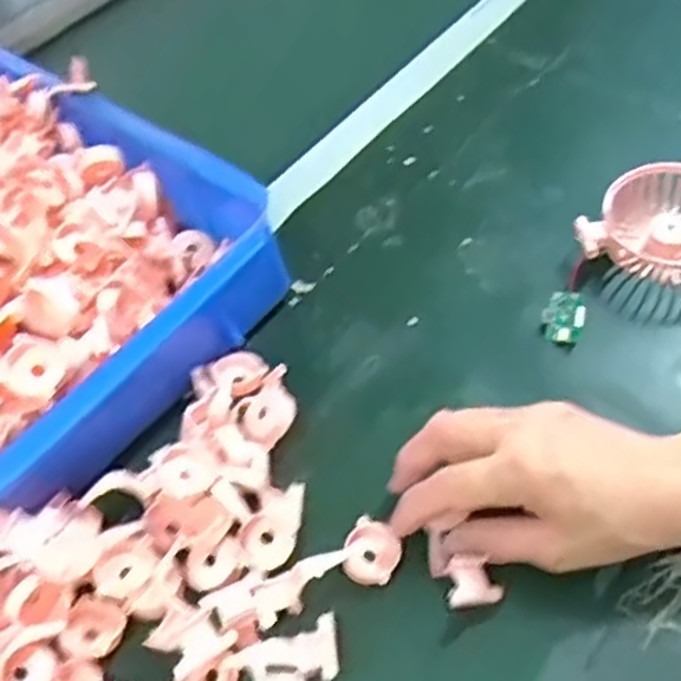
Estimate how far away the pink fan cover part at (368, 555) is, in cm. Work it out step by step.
Edge pixels: (367, 516), (367, 587)
Actual size ≈ 3.7 cm
Size in pixels = 587 − 516 = 71 px
Focal length ≈ 790 px
Depth = focal length × actual size ÷ size in pixels = 790 × 3.7 ÷ 71 = 41.2 cm
